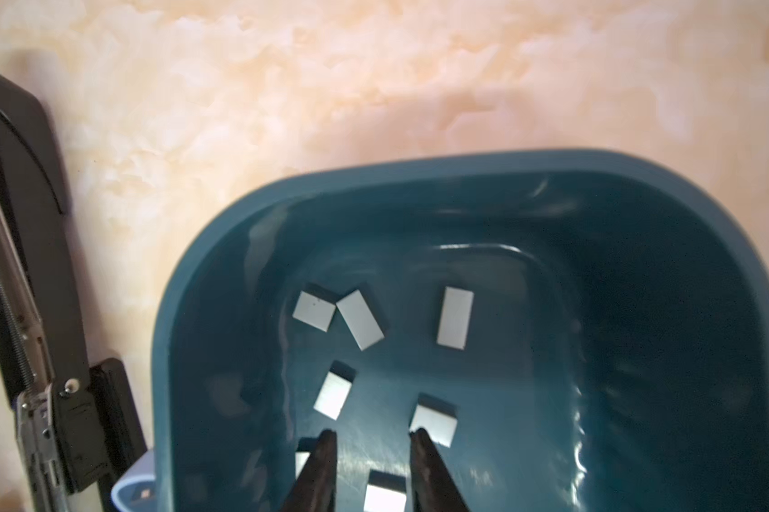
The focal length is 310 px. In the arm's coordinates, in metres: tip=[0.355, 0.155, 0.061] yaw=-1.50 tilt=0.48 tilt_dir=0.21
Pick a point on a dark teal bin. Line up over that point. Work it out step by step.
Dark teal bin: pixel (614, 384)
Going straight down, the gripper lands at: (375, 389)
Error right in the picture ≈ 0.103 m
Error up in the picture ≈ 0.006 m
Picture right, in the arm's axes = (cos(yaw), sin(yaw)) = (cos(-1.50), sin(-1.50)) = (0.071, -0.997)
Picture up, in the arm's axes = (-sin(yaw), cos(yaw)) = (0.997, 0.071)
Move = error right × picture right + error up × picture up = 0.103 × (0.071, -0.997) + 0.006 × (0.997, 0.071) = (0.013, -0.102) m
New position = tip + move = (0.355, 0.155) + (0.013, -0.102) = (0.368, 0.053) m
Distance to move = √(0.013² + (-0.102)²) = 0.103 m
Lined up already (within 0.02 m)? 0.103 ≥ 0.02, so no
